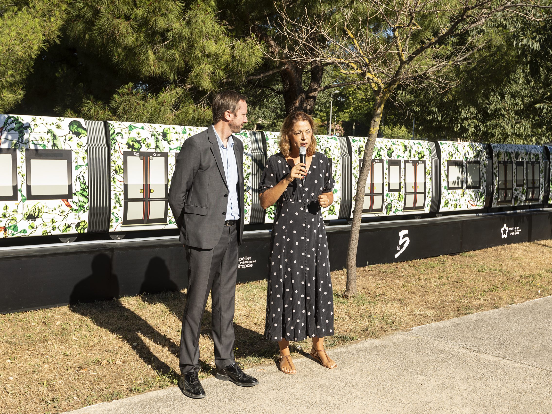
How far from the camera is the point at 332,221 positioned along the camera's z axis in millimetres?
9176

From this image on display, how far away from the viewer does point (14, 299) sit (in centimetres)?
564

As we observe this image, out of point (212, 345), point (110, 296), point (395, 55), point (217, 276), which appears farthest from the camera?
point (395, 55)

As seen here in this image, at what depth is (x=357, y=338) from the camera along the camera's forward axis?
510cm

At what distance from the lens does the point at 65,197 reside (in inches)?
246

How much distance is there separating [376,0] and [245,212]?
10.3ft

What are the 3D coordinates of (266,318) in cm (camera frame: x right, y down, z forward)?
(-7, 81, 420)

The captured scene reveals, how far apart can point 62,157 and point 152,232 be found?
1.55 metres

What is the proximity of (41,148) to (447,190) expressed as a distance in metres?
6.91

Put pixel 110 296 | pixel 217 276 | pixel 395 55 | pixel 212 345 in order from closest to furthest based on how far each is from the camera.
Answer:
1. pixel 217 276
2. pixel 212 345
3. pixel 110 296
4. pixel 395 55

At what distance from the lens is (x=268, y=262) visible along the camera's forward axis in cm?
413

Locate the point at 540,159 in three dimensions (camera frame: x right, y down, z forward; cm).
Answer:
(570, -102, 1256)

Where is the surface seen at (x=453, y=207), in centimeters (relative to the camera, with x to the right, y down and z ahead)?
(318, 1, 1041)

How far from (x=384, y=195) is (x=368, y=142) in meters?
2.41

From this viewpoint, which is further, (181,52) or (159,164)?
(181,52)

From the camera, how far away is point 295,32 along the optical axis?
31.9 ft

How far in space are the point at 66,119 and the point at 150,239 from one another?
166 cm

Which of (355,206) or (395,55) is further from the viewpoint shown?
(395,55)

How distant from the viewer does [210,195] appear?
366cm

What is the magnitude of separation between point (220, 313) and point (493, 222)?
26.8ft

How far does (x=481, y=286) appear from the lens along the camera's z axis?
7493 mm

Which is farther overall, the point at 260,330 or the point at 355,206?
the point at 355,206

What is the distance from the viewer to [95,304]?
611 centimetres
